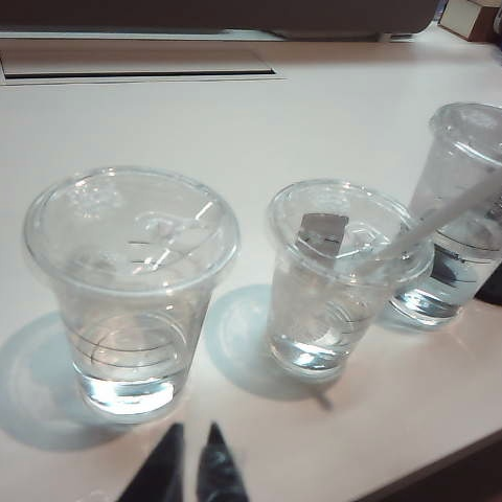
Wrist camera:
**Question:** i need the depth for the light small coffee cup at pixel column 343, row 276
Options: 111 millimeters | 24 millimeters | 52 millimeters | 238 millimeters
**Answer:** 238 millimeters

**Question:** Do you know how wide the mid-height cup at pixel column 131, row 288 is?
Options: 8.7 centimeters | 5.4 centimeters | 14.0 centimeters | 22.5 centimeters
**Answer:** 8.7 centimeters

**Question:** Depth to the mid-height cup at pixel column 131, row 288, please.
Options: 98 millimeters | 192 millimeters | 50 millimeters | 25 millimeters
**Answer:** 192 millimeters

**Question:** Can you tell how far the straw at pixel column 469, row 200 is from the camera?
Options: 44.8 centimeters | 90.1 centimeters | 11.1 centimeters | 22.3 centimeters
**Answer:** 22.3 centimeters

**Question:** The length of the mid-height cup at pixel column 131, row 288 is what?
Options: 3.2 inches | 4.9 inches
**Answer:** 4.9 inches

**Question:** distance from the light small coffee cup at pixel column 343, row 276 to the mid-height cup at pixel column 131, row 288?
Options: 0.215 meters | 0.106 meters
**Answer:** 0.106 meters

